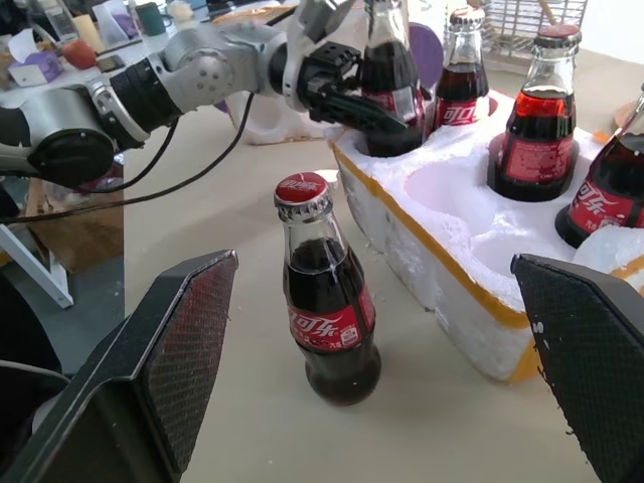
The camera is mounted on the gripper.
If you stretched a string from the point at x=560, y=220 straight to the point at x=356, y=435, how long would it be? Reply in plain English.
Estimated: 8.2 inches.
how far away is the point at x=117, y=83 from the point at x=123, y=129
Reply in plain English.
It comes to 1.6 inches.
Okay, the point at x=542, y=301 versus the point at x=117, y=83: which one's closer to the camera? Reply in plain English.
The point at x=542, y=301, by the look of it.
Find the real distance, not the image one, between the point at x=440, y=148 and the point at x=542, y=301. Reply in plain English.
Around 10.9 inches, point to point.
camera to the point at x=123, y=129 distance pls
Reply in plain English.
The depth is 14.2 inches.
